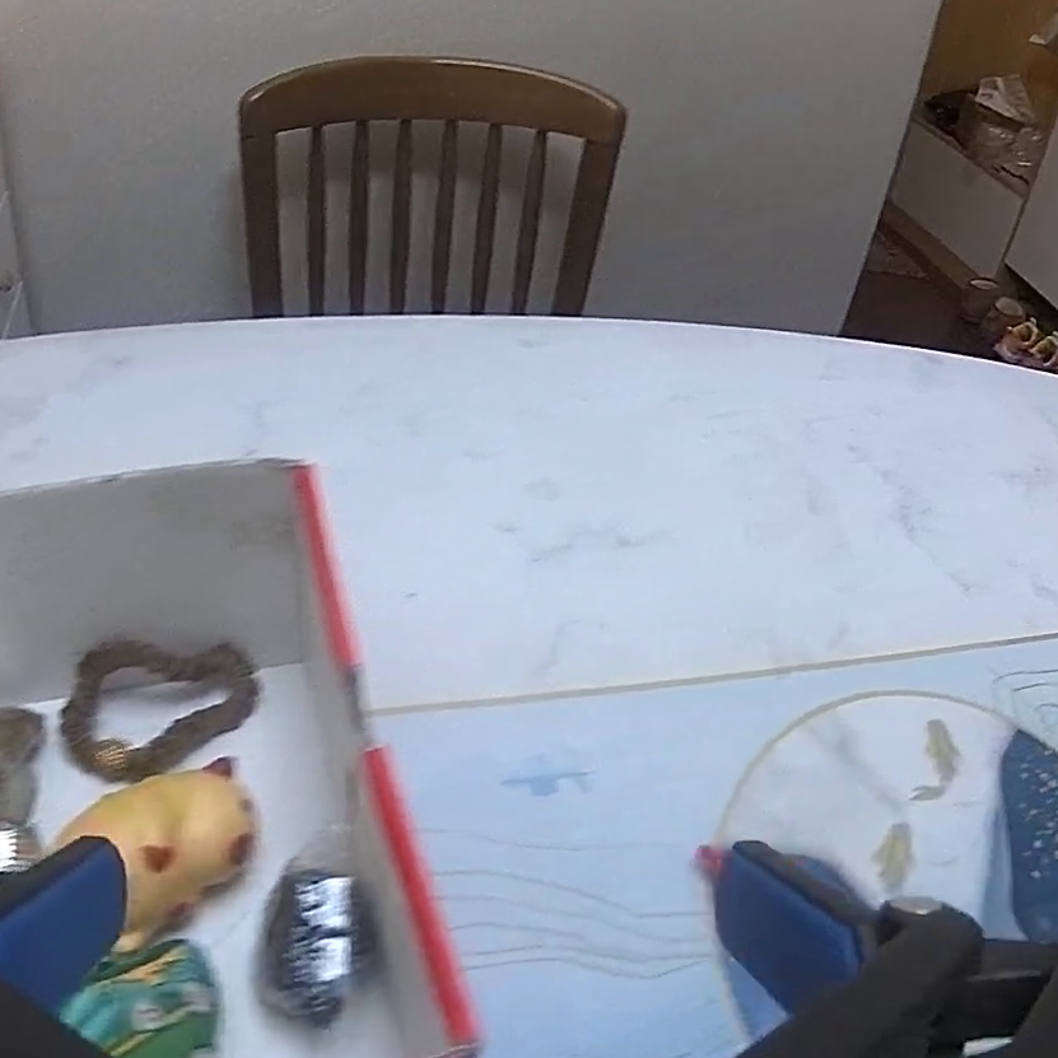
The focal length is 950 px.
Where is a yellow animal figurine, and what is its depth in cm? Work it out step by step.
Location: (181, 837)
Opposite edges: (130, 786), (204, 903)
Apparent size = √((204 - 130)² + (903 - 786)²) = 138 px
Actual size ≈ 4.7 cm
Depth = focal length · actual size / apparent size = 950 · 4.7 / 138 = 32.4 cm
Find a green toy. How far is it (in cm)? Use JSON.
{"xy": [147, 1012], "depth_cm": 23.9}
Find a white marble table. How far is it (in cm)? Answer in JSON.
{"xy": [702, 447], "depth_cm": 53.1}
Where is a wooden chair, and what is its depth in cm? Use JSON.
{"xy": [429, 191], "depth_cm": 109.2}
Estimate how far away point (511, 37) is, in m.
1.018
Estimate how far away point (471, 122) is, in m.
1.024
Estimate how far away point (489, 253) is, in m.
1.136
